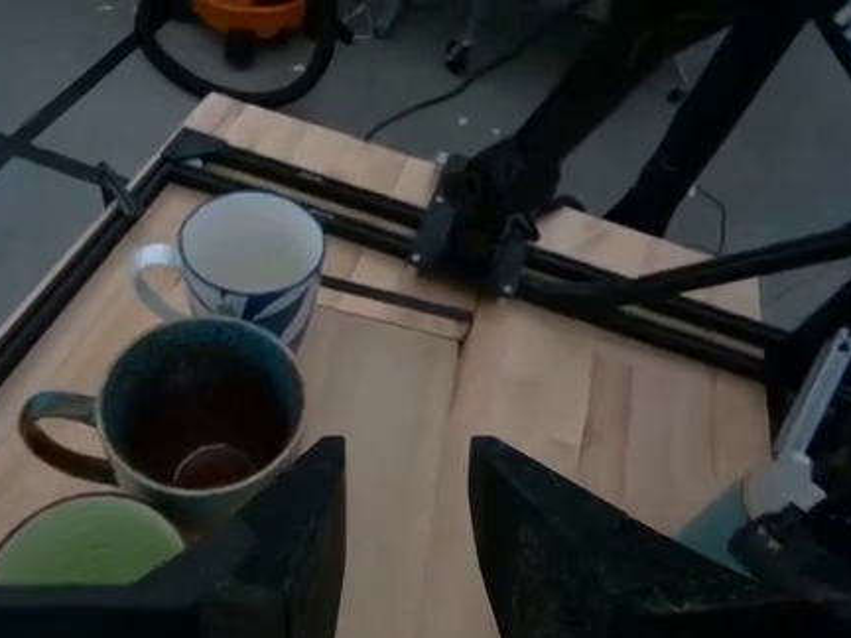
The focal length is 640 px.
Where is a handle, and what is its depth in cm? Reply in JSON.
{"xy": [54, 404], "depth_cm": 30.0}
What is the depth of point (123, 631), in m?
0.03
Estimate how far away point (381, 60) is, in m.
2.47
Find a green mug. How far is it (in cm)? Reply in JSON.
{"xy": [99, 538], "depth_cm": 28.3}
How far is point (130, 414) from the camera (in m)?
0.32
